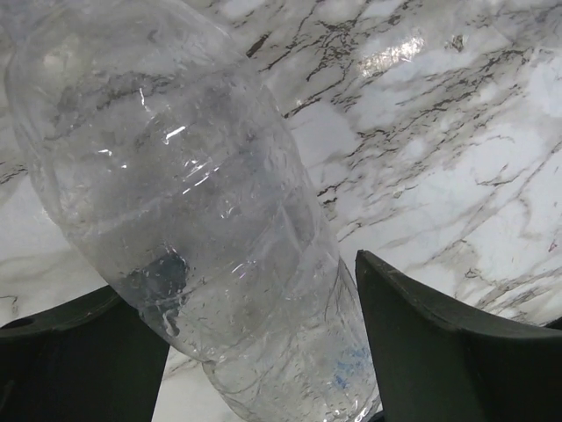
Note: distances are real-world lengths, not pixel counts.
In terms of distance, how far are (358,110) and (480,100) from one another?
0.207 feet

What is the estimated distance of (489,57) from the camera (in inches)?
5.81

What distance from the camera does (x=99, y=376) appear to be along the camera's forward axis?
3.23 inches

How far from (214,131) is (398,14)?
81 mm

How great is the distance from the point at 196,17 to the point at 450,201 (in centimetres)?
15.2

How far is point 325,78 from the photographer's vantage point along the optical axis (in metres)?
0.131

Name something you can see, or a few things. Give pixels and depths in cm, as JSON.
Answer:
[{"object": "colourless bottle", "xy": [176, 158], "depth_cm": 11.0}]

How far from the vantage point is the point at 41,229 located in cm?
12.7

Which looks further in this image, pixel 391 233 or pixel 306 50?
pixel 391 233

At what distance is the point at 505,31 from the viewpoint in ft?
0.470

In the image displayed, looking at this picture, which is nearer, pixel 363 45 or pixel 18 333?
pixel 18 333

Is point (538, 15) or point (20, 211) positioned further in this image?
point (538, 15)

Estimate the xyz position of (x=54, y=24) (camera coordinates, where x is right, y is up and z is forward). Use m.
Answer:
(-0.066, 0.055, 0.098)

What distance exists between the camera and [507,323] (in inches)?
2.83

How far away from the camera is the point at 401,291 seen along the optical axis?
9.6 cm

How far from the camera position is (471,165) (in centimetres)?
17.7

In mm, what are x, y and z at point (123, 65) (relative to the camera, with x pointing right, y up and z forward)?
(-51, 48, 108)

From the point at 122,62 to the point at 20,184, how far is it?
2.17 inches
